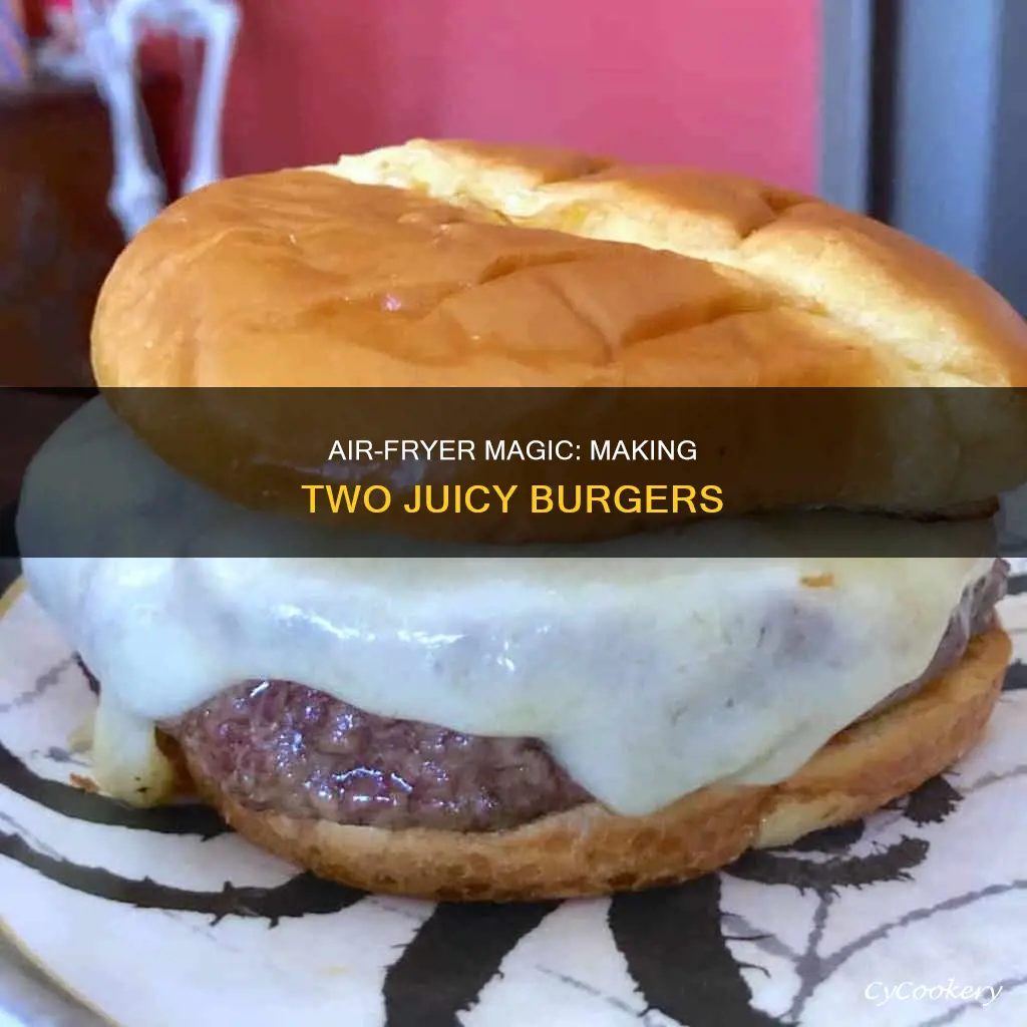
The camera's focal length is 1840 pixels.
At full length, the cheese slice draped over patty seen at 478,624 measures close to 10.0 centimeters.
